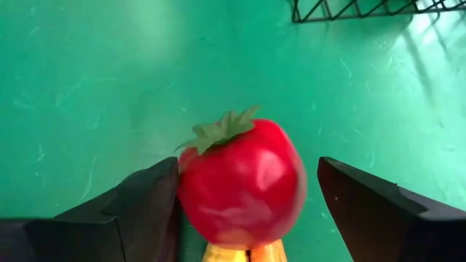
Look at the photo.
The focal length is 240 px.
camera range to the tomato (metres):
0.098
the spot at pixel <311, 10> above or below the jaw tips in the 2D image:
above
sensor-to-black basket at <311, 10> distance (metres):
0.209
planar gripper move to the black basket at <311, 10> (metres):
right by 0.059, up by 0.082
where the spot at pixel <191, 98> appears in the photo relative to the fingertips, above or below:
above
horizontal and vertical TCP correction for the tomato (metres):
left by 0.007, down by 0.002
